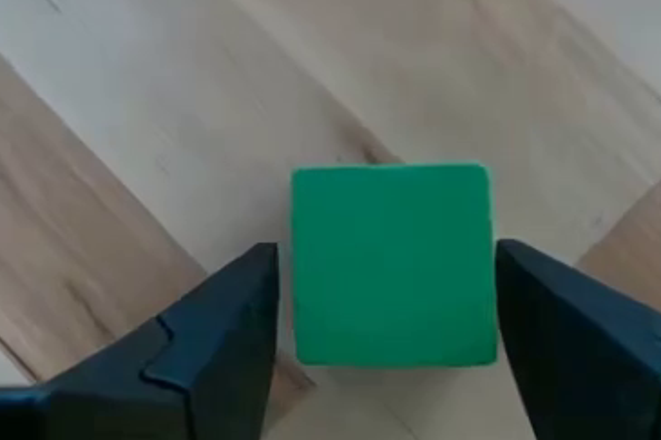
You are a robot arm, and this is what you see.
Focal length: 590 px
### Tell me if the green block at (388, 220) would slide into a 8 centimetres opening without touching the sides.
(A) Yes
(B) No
A

